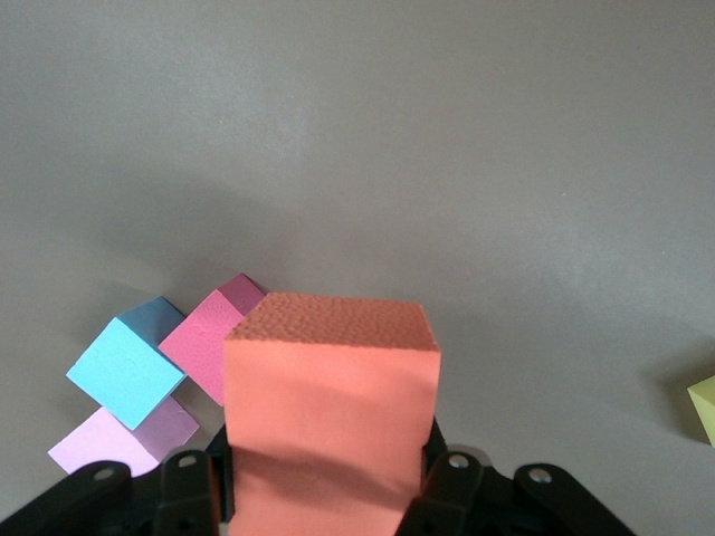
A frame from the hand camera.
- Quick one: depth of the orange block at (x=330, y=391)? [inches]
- 5 in, roughly.
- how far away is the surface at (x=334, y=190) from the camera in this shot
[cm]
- About 32 cm.
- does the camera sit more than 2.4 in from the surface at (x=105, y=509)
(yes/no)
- Yes.
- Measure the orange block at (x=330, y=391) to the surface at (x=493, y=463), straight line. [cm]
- It comes to 31 cm.
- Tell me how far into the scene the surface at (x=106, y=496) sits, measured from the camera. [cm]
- 10 cm or so.
